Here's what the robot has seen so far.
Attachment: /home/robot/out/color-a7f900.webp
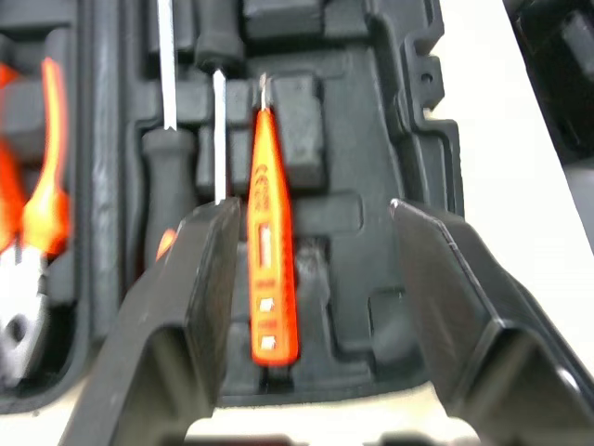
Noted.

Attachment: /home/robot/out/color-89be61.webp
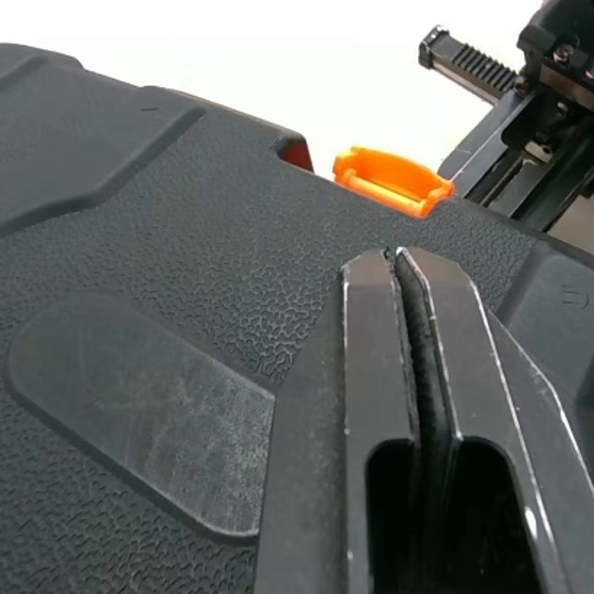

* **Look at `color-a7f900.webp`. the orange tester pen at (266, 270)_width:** 2 centimetres.
